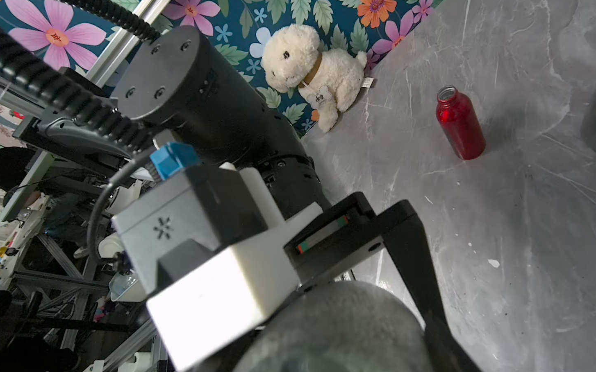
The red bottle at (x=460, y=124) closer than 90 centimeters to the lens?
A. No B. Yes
B
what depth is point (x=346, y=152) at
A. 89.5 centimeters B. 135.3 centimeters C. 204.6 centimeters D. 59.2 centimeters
D
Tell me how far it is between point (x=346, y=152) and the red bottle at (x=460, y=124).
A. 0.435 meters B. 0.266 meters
B
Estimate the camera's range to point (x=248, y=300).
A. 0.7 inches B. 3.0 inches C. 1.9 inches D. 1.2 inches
B
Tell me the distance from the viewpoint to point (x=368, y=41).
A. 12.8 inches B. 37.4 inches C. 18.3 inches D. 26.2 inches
D
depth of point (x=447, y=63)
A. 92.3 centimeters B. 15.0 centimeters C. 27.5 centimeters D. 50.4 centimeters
D
